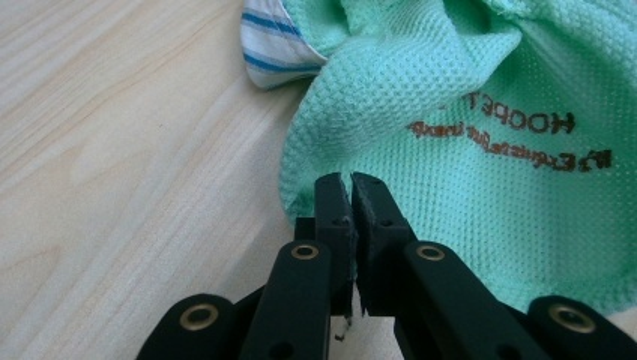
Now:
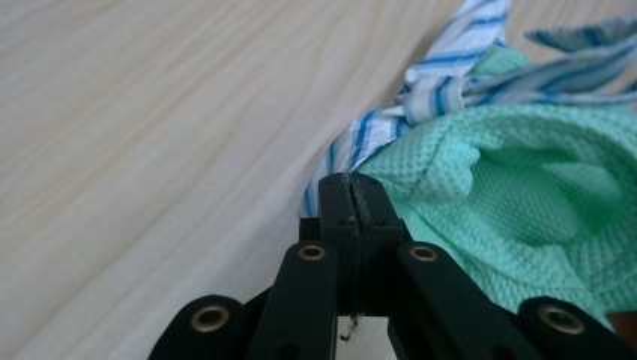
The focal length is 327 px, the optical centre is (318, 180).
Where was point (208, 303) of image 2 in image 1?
on the gripper
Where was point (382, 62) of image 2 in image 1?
out of view
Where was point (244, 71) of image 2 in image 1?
out of view
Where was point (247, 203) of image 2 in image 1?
out of view
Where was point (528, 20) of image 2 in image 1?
out of view
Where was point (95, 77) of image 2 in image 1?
out of view
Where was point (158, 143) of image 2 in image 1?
out of view
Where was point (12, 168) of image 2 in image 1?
out of view
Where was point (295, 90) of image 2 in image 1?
out of view
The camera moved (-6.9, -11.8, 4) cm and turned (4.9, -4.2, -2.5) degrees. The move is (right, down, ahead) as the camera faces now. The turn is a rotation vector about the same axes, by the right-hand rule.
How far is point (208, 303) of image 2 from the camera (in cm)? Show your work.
Same point in image 1: it moves with the camera, so can't triangulate
Depth by eye: about 6.1 cm
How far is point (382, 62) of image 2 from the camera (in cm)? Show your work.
Same point in image 1: out of view, so can't triangulate
Depth by eye: about 17.2 cm
